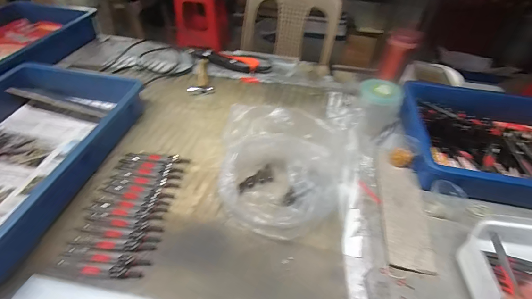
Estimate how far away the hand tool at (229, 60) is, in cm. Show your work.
Opposite edges: (190, 54), (272, 65)
Real size across the view ~ 23.9 cm
Size in the image = sqrt((272 - 190)**2 + (65 - 54)**2) = 83 px
Focal length ~ 270 px
Depth = focal length * real size / size in the image = 270 * 23.9 / 83 = 77.7 cm
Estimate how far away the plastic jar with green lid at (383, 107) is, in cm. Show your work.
Opposite edges: (375, 78), (375, 137)
Real size across the view ~ 12.6 cm
Size in the image = 137 - 78 = 59 px
Depth = focal length * real size / size in the image = 270 * 12.6 / 59 = 57.7 cm
